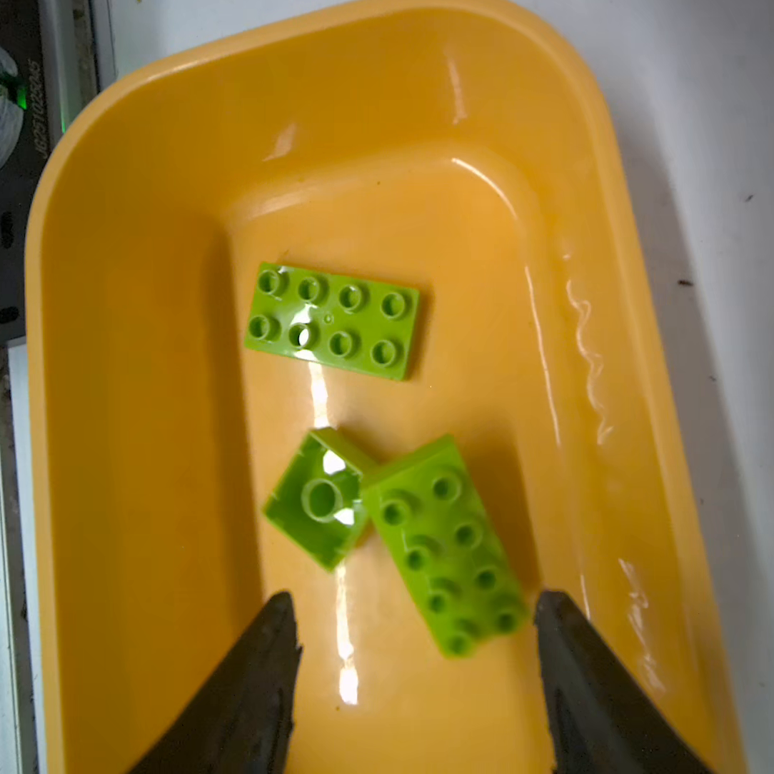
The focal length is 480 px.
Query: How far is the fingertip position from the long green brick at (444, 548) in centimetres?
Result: 5.5 cm
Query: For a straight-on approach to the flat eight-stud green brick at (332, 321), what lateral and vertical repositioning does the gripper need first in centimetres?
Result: 2.7 cm left, 1.5 cm up
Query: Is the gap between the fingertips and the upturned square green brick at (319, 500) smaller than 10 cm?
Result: Yep
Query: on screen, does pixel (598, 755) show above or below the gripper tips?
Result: Below
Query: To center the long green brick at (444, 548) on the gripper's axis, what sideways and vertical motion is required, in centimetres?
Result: 1.2 cm right, 3.1 cm down
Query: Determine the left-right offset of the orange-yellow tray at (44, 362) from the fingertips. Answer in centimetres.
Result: 10.0 cm left
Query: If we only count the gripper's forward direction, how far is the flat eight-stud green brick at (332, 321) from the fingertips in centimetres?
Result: 9.9 cm
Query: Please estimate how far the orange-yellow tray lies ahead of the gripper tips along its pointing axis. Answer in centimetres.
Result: 5.3 cm
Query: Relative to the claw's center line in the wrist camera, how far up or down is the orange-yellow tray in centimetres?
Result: 2.5 cm up
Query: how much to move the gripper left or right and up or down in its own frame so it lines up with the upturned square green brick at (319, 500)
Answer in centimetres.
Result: 3.0 cm left, 3.3 cm down
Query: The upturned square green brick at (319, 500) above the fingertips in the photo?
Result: Yep
